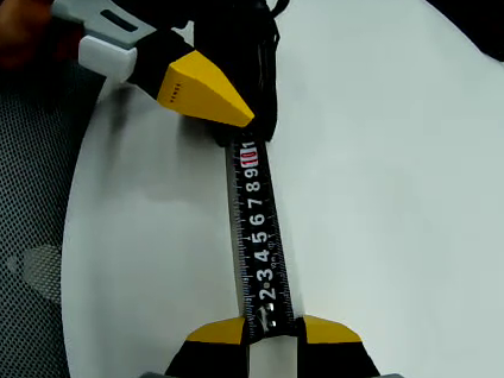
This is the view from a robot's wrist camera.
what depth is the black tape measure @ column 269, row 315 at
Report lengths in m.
Roughly 0.105m

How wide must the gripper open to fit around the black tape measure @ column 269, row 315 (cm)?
Roughly 2.4cm

